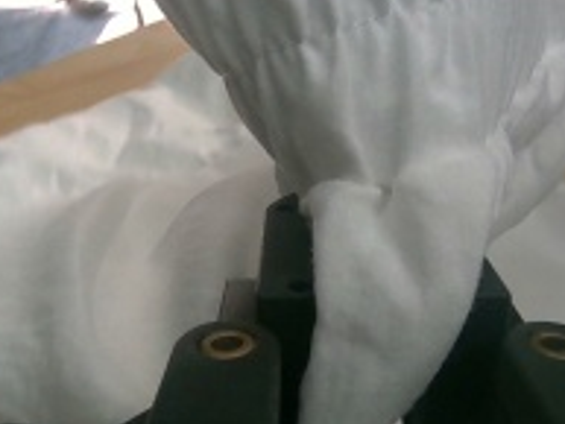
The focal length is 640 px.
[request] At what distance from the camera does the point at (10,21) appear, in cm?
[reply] 157.6 centimetres
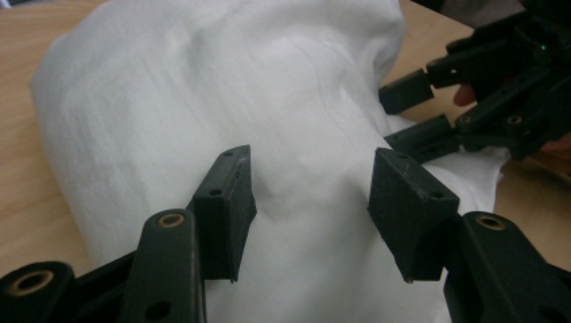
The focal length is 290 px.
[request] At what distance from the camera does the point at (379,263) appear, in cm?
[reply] 9.9 centimetres
